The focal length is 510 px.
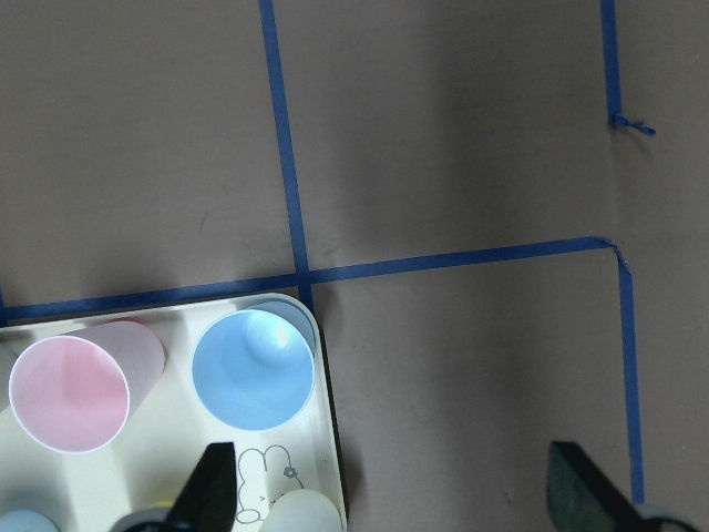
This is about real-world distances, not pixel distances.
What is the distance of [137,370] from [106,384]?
0.068 metres

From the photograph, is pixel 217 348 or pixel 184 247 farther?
pixel 184 247

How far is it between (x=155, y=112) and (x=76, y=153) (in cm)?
6.7

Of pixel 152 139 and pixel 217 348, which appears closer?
pixel 217 348

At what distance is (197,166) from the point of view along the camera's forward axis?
1.242 feet

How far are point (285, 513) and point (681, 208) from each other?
14.25 inches

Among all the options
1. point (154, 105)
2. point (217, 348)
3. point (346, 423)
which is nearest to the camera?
point (217, 348)

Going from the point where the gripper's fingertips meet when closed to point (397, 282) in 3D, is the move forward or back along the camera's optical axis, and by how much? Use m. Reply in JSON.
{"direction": "forward", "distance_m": 0.227}

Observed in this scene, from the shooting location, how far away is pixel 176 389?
39.9cm

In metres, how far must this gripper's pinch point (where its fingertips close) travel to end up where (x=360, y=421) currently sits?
0.250

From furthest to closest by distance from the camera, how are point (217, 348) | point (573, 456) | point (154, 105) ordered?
point (154, 105), point (217, 348), point (573, 456)

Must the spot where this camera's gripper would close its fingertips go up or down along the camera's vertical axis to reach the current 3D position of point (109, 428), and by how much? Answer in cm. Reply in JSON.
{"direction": "down", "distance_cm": 4.8}

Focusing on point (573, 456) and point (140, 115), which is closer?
point (573, 456)

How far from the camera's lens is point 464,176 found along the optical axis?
1.234 ft

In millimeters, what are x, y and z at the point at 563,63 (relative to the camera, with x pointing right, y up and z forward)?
(147, 145, 365)

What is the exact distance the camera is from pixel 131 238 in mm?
386

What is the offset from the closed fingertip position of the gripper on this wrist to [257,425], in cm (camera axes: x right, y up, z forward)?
(-7.5, -4.1, 16.4)

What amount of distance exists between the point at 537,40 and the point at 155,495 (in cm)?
45.1

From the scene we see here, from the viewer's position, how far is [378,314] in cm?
39.0

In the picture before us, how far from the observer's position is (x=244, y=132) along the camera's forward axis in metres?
0.375

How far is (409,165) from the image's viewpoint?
0.376 meters

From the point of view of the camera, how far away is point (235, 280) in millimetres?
389

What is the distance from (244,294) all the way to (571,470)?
0.297 meters

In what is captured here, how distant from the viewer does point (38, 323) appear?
1.270 ft

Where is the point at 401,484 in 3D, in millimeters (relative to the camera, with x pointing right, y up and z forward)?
(35, -172, 407)

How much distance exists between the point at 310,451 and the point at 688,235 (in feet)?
1.078

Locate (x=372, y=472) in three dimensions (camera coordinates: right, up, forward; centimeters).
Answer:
(1.2, -16.2, 40.6)
